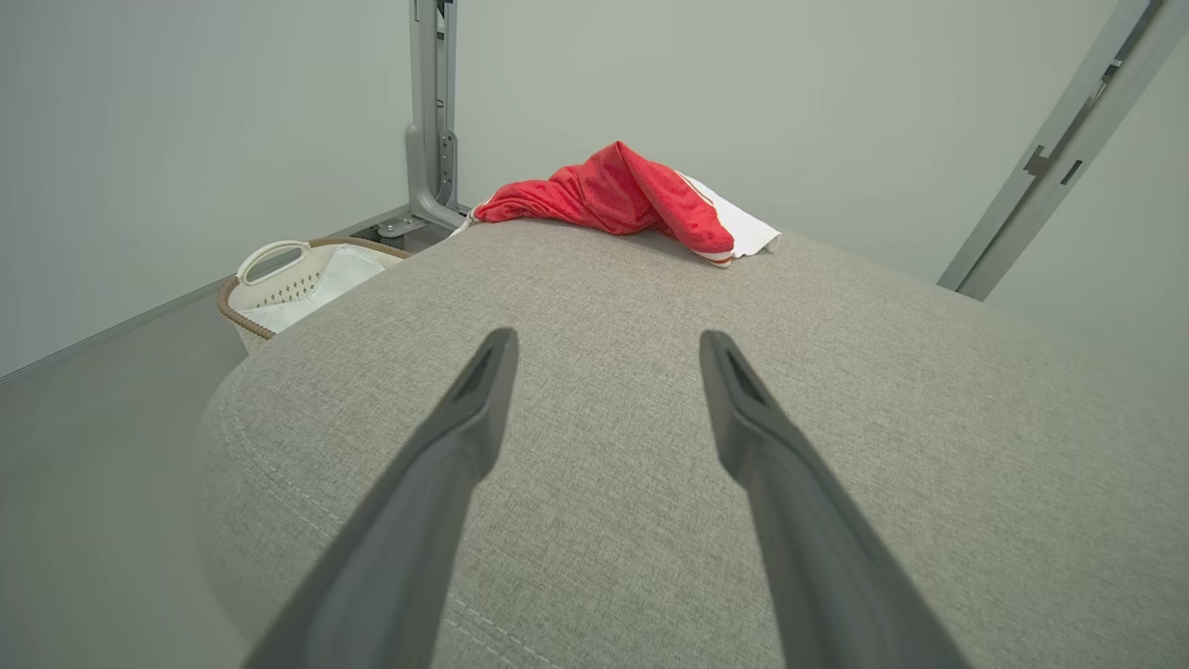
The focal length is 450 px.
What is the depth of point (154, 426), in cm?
50.0
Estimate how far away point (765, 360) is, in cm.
29.3
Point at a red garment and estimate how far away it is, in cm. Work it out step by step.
Position in the image: (617, 193)
Edges: (603, 230), (617, 142)
Size in pixels = √((617 − 603)² + (230 − 142)²) = 89 px
Physical size ≈ 7.6 cm
Depth = focal length × physical size ÷ size in pixels = 450 × 7.6 ÷ 89 = 38.4 cm
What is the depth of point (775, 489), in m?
0.070
